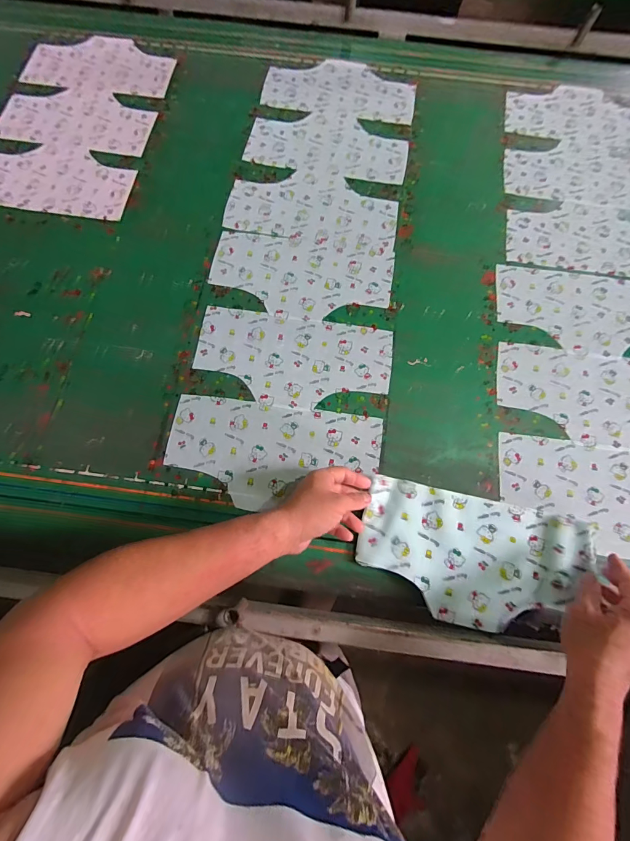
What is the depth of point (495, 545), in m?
0.516
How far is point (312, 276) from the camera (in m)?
0.675
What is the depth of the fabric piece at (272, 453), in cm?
58.0
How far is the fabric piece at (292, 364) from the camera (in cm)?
62.9
